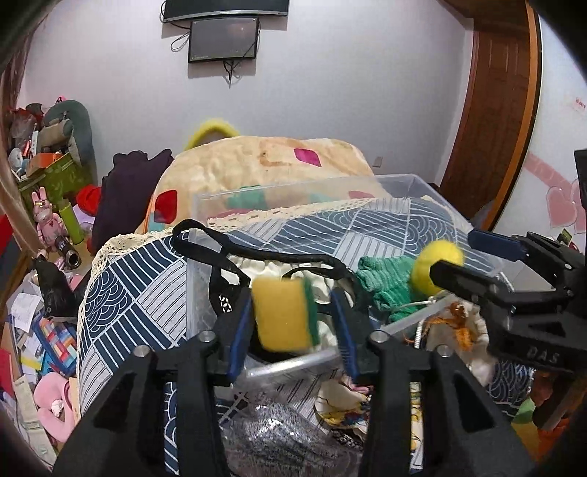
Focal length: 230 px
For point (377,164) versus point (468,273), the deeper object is point (377,164).
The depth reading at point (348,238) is 259 mm.
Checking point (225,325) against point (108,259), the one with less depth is point (225,325).
